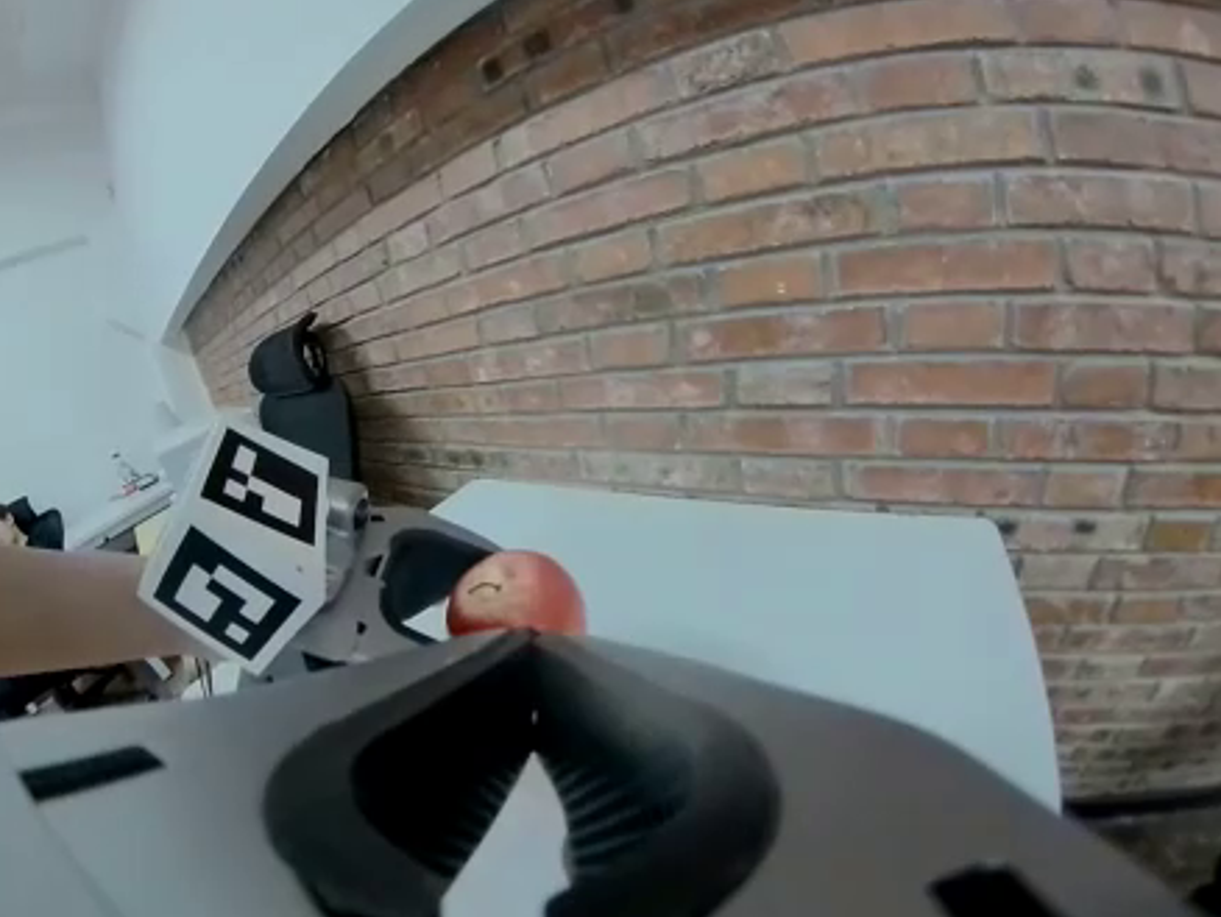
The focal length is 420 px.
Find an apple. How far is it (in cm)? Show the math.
Position in the image: (511, 597)
Endpoints: (452, 592), (578, 592)
Span in pixels = 578 - 452 = 126 px
Real span ≈ 7.0 cm
Distance from the camera = focal length × real span / span in pixels = 420 × 7.0 / 126 = 23.3 cm
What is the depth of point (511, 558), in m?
0.235
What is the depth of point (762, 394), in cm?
45.1
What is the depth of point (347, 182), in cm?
66.6
